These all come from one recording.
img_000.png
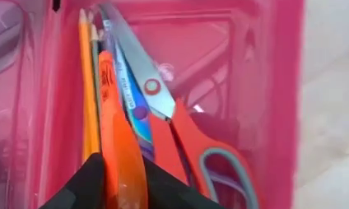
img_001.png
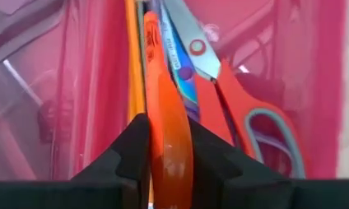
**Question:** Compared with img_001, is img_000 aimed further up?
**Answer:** Yes

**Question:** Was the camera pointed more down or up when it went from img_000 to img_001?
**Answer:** Down

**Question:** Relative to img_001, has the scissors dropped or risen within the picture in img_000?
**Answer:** Dropped

